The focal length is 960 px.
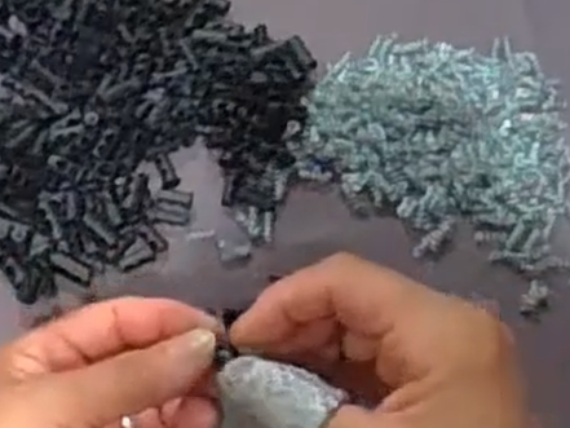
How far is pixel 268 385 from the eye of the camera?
0.311 m

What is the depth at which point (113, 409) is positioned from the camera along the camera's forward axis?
31.0 cm

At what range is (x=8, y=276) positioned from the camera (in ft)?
1.314

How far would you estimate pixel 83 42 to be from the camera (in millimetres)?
443

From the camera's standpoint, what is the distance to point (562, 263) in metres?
0.445

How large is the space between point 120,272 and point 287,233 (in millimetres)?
76

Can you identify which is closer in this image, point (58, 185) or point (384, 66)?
point (58, 185)

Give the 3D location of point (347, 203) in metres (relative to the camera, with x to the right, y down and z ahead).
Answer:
(0.027, -0.005, 0.438)

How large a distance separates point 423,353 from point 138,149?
190mm

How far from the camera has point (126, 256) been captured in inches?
16.24

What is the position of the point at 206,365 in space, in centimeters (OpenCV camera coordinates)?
(-2.7, 5.1, 32.3)

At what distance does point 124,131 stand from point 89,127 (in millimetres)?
16

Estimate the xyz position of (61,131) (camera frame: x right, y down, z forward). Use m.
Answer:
(-0.101, -0.037, 0.423)

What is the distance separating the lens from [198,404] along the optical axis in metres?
0.334

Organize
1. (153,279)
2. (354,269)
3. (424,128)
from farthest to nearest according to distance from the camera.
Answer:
1. (424,128)
2. (153,279)
3. (354,269)

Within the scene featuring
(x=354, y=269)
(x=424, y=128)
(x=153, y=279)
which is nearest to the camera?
(x=354, y=269)

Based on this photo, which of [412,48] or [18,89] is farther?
[412,48]

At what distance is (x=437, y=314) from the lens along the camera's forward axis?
0.289 m

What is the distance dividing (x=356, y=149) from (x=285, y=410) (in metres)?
0.169

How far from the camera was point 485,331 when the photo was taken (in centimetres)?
28.4

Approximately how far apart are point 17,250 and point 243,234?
100 millimetres

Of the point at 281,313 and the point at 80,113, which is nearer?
the point at 281,313

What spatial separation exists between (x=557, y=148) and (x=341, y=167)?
0.331 ft
